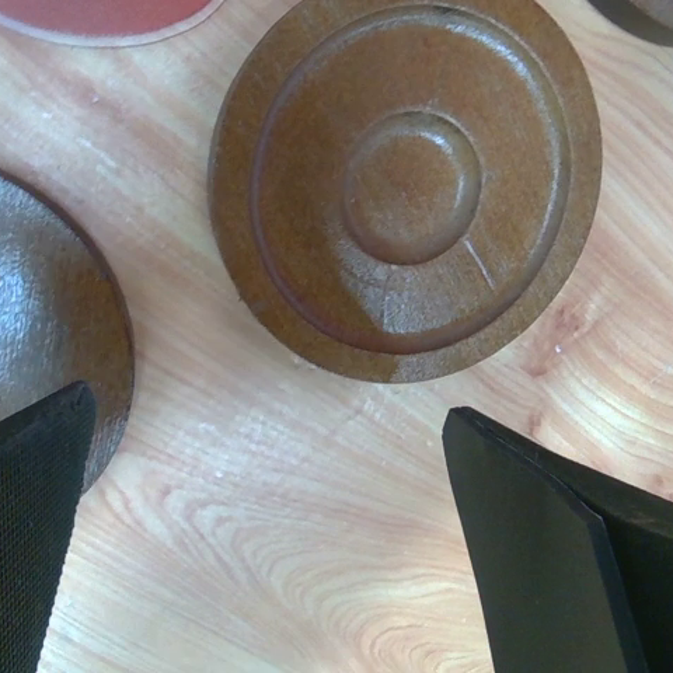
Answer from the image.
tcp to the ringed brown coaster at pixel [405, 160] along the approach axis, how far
Roughly 62 millimeters
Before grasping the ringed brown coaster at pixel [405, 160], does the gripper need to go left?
No
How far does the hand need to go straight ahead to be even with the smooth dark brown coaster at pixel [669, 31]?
Roughly 92 millimeters
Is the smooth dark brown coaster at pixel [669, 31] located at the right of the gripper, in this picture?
Yes
